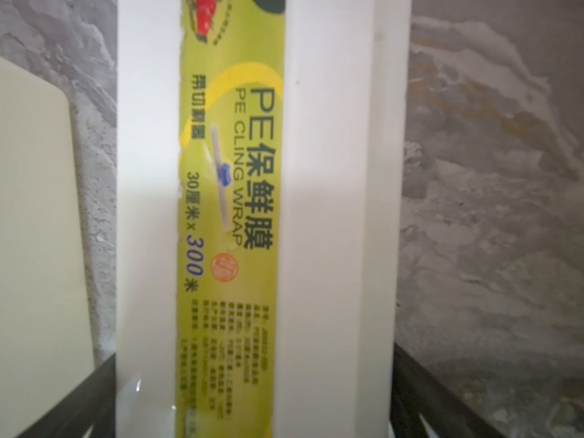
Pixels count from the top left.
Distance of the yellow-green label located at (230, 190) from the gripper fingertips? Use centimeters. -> 6.5 cm
